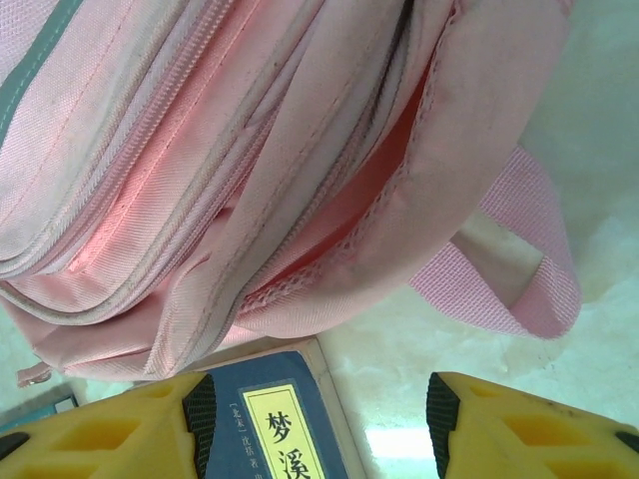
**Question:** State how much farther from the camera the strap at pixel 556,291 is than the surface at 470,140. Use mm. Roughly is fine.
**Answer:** 35 millimeters

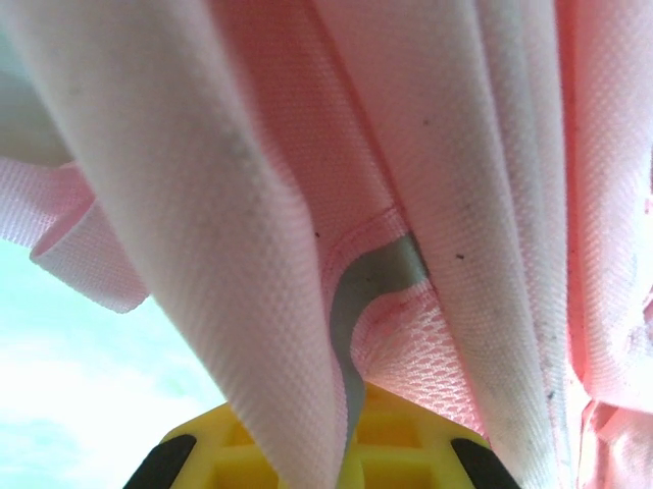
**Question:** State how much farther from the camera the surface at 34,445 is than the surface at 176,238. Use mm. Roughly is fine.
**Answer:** 81 millimeters

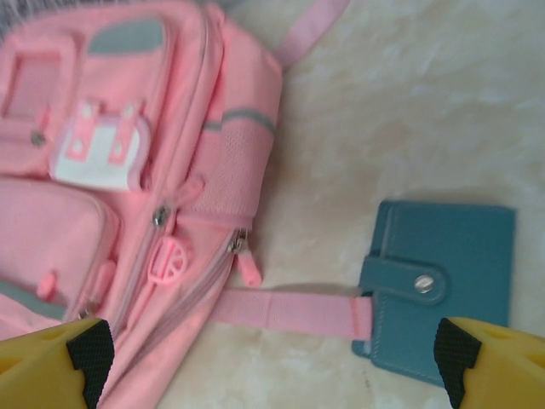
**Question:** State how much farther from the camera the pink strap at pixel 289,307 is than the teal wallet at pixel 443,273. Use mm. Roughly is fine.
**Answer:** 40 millimeters

